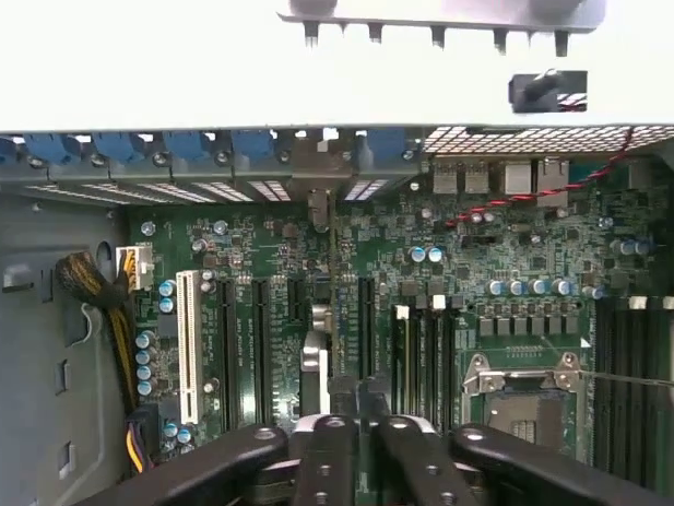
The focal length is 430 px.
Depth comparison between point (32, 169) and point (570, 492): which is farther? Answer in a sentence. Of point (32, 169) and point (570, 492), the one with the larger depth is point (32, 169).
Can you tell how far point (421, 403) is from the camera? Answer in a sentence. From the viewpoint of this photo, point (421, 403) is 25.7 cm away.
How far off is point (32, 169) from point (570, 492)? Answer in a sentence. Measured in 3D, the distance from point (570, 492) to point (32, 169) is 17.3 cm.
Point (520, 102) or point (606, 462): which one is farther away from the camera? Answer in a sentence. Of point (520, 102) and point (606, 462), the more remote from the camera is point (606, 462).
